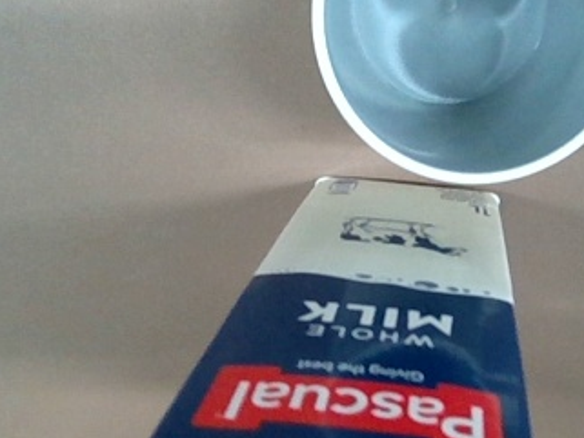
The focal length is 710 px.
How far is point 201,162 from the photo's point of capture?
0.972 ft

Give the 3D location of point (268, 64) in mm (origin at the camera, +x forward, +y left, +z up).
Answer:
(280, 8, 59)

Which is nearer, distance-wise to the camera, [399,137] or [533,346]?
[399,137]

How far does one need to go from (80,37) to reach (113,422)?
17.7 centimetres

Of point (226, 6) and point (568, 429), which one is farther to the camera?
point (568, 429)

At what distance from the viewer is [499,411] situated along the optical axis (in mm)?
125

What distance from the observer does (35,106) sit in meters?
0.298

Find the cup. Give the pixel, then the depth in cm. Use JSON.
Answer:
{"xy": [477, 8], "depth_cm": 26.2}

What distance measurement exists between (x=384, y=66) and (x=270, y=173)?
64 millimetres

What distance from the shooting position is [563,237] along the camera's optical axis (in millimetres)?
286

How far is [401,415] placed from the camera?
12.4 centimetres

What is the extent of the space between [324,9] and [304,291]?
70mm

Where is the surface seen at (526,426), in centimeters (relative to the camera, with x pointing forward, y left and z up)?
(12.2, -4.3, -3.8)

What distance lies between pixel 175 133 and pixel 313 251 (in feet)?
0.400

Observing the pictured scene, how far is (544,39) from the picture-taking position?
9.88 inches

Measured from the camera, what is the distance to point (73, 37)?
0.287 meters

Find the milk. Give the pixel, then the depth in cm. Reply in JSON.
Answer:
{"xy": [368, 408], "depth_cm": 12.6}

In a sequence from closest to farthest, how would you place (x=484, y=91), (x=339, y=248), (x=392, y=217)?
(x=339, y=248)
(x=392, y=217)
(x=484, y=91)

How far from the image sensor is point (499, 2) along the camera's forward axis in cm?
26.0
